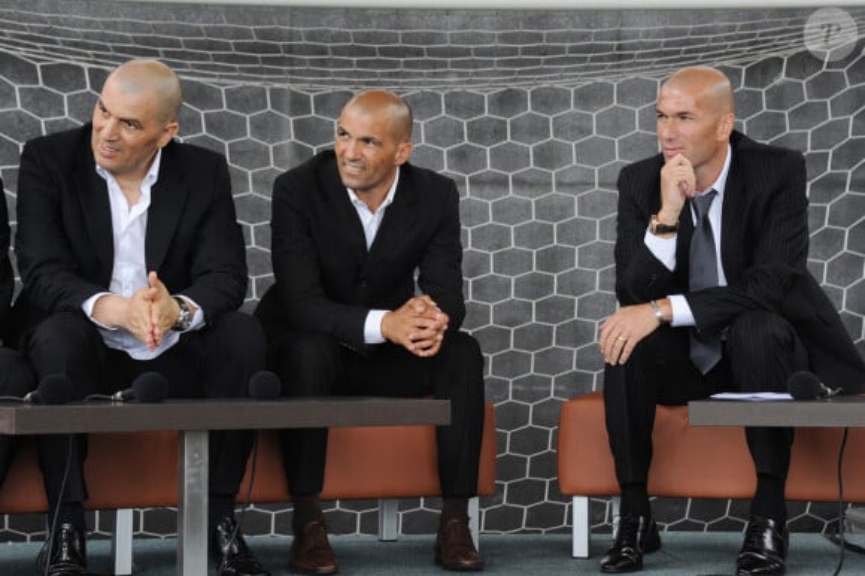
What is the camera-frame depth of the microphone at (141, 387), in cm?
365.2
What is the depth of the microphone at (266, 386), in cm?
389.0
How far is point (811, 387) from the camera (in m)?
3.83
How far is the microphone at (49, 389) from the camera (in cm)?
352.8
